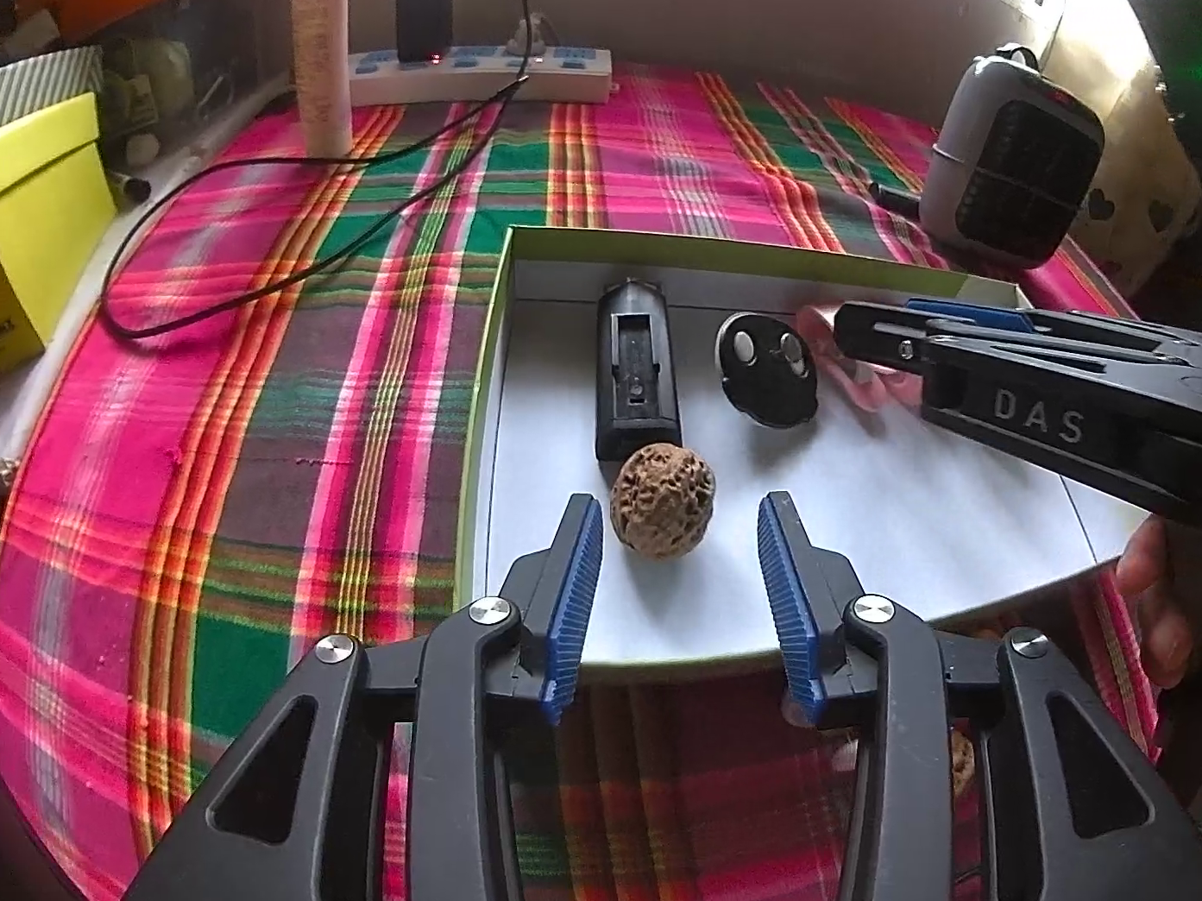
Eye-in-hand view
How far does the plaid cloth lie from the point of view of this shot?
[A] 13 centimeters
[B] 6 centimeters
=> A
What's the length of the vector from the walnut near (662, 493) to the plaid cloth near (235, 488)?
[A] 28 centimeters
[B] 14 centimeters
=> B
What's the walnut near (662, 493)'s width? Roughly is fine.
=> 3 centimeters.
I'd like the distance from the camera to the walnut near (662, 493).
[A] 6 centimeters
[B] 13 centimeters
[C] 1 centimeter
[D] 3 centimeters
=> B
